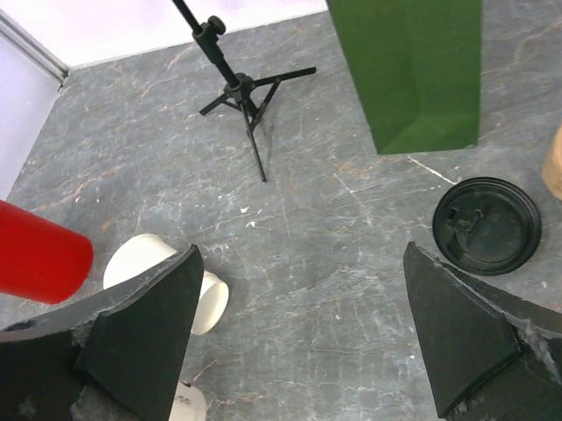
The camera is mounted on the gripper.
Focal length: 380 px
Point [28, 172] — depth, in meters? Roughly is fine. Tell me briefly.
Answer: From the lens, point [28, 172] is about 0.72 meters away.
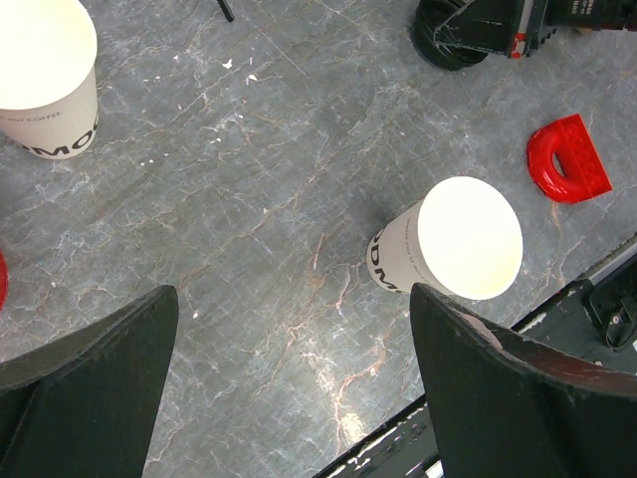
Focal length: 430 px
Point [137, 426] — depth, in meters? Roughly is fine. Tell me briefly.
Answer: From the lens, point [137, 426] is about 0.11 meters away.
